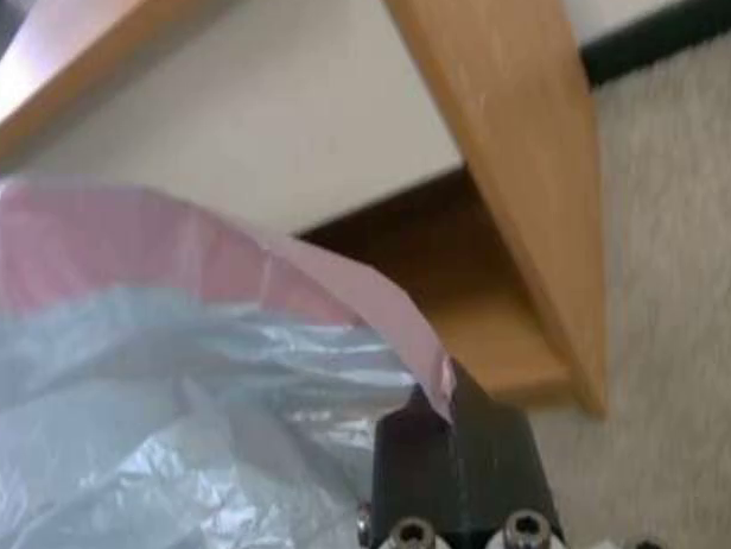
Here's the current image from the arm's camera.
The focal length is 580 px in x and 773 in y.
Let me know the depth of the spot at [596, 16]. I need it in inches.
26.9 inches.
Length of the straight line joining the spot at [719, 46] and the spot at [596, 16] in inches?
5.7 inches.
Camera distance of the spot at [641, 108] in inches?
27.1 inches.
